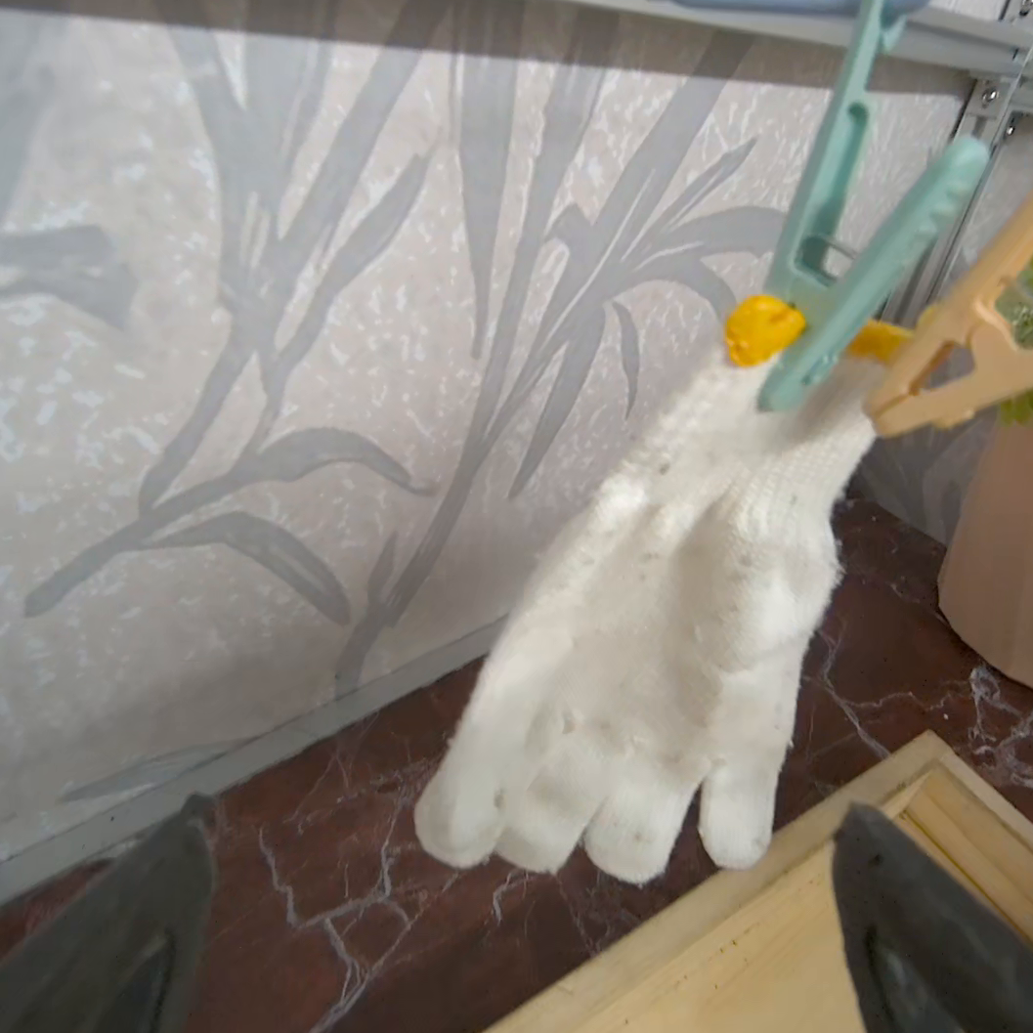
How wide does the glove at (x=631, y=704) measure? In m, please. 0.078 m
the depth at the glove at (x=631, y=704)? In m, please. 0.203 m
